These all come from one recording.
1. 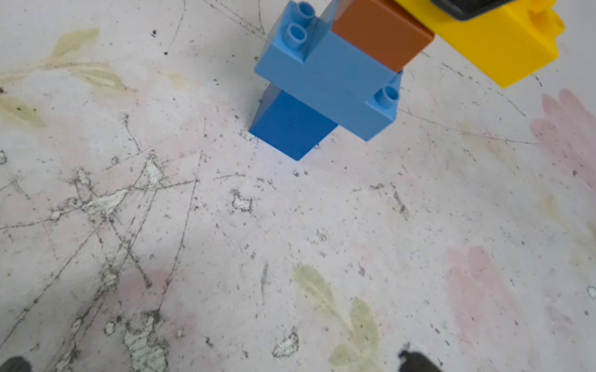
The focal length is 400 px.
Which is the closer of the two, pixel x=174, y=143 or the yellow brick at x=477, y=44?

yellow brick at x=477, y=44

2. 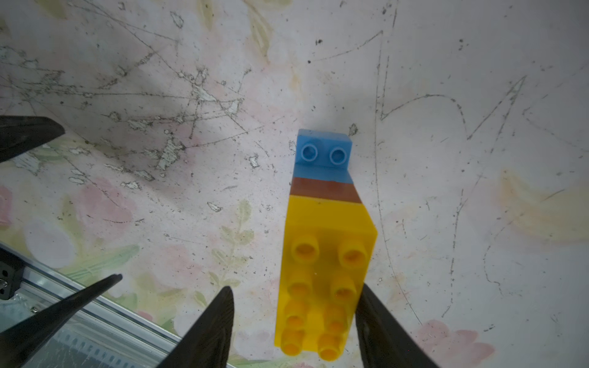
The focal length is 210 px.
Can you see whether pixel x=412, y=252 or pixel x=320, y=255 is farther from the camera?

pixel x=412, y=252

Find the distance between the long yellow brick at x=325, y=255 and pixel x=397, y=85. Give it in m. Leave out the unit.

0.138

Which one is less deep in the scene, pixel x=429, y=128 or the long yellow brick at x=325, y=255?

long yellow brick at x=325, y=255

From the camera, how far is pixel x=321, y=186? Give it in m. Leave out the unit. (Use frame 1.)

0.228

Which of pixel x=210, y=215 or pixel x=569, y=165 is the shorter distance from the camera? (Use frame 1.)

pixel x=210, y=215

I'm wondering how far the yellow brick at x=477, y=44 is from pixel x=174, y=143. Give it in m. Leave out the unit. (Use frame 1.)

0.130

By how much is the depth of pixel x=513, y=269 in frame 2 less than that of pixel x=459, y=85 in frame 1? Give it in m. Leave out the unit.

0.127

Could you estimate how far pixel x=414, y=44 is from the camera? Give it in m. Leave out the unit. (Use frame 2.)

0.146

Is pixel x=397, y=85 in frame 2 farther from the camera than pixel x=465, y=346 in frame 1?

no

